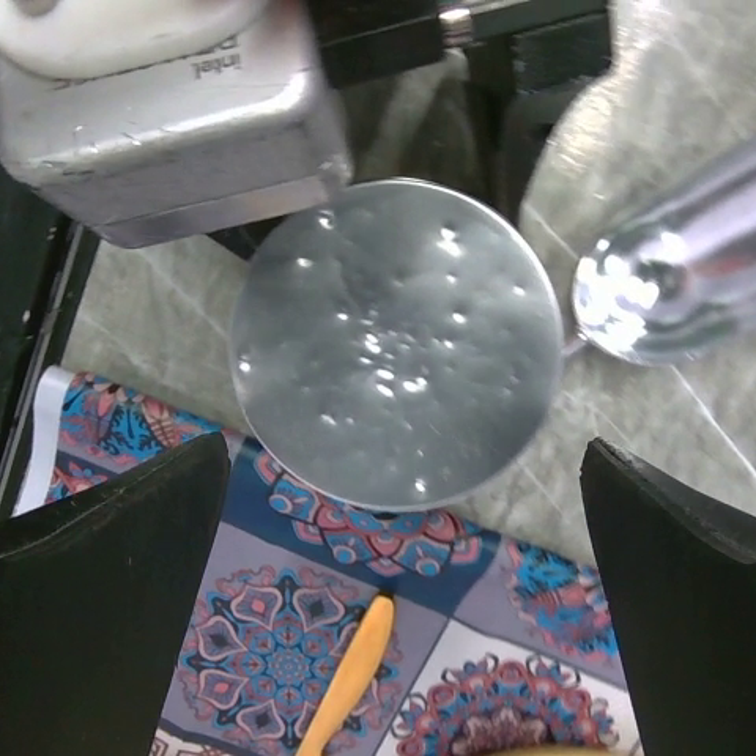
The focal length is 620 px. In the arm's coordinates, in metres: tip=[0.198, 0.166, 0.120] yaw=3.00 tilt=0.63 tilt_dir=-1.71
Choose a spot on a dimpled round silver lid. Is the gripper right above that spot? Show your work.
Dimpled round silver lid: at (397, 329)
Spot straight below the gripper: (401, 438)
Gap right in the image ≈ -0.001 m
Gap up in the image ≈ 0.028 m
Image right, in the arm's axes = (cos(yaw), sin(yaw)) = (cos(3.00), sin(3.00)) = (-0.990, 0.141)
Image up, in the arm's axes = (-sin(yaw), cos(yaw)) = (-0.141, -0.990)
Move = gap right × image right + gap up × image up = -0.001 × (-0.990, 0.141) + 0.028 × (-0.141, -0.990) = (-0.003, -0.028) m
Target = tip + move = (0.198, 0.166) + (-0.003, -0.028) = (0.195, 0.138) m
Length of the move = √((-0.003)² + (-0.028)²) = 0.028 m
Lined up (within 0.02 m)? 0.028 ≥ 0.02, so no
